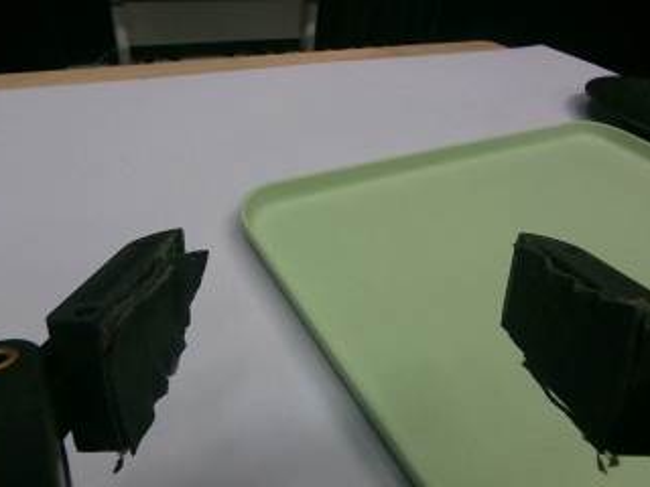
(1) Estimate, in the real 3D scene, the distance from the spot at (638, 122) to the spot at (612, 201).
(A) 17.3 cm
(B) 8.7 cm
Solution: (A)
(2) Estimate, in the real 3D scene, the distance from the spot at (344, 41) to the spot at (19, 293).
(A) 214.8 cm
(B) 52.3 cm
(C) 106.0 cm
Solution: (A)
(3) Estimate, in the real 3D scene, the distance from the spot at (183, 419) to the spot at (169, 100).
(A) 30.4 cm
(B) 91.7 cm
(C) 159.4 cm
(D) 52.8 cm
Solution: (A)
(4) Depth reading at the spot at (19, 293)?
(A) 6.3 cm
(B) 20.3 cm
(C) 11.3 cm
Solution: (B)
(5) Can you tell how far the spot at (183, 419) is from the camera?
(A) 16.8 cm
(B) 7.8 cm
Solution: (A)
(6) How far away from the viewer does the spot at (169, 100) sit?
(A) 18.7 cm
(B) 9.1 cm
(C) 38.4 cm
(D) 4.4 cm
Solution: (C)
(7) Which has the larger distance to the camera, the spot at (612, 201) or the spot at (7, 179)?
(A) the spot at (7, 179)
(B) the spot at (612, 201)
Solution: (B)
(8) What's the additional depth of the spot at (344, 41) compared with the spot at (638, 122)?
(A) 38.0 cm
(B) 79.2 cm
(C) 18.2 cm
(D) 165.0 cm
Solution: (D)
